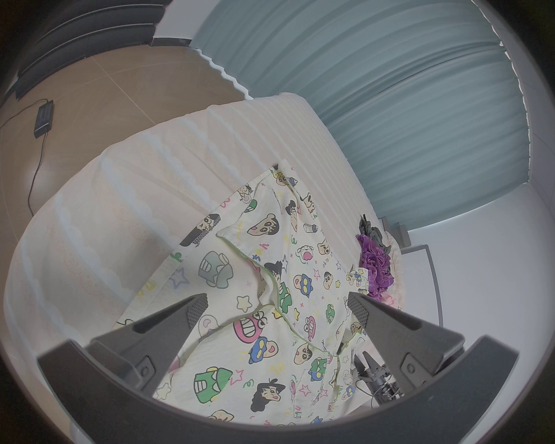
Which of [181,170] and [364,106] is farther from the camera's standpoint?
[364,106]

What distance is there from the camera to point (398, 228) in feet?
5.341

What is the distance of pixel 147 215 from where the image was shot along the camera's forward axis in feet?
0.454

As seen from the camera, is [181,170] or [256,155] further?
[256,155]

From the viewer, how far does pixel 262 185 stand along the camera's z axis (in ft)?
0.940

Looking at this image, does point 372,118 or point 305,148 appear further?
point 372,118

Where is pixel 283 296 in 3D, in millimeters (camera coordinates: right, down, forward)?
(11, 120, 225)

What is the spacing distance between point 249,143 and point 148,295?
0.317 m

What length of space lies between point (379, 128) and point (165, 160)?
4.895 ft

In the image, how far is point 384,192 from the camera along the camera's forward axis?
4.569ft

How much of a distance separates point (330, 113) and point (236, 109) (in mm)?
1132

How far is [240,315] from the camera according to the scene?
0.562ft

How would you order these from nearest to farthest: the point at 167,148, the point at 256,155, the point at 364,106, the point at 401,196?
1. the point at 167,148
2. the point at 256,155
3. the point at 364,106
4. the point at 401,196

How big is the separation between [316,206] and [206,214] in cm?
30.8

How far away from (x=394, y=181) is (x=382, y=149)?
0.378 metres

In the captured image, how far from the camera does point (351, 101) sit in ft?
3.045

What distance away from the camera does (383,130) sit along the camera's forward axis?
0.986 metres

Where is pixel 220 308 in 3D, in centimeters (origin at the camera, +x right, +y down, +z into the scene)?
(-6.7, 10.4, 15.8)

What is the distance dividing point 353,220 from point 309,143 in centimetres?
38.6

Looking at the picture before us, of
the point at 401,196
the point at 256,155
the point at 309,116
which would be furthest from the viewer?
the point at 401,196

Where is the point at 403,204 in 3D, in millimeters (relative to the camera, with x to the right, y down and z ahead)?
(1452, -195, 1390)

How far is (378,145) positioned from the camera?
1.093 m

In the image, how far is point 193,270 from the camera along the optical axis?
0.154m
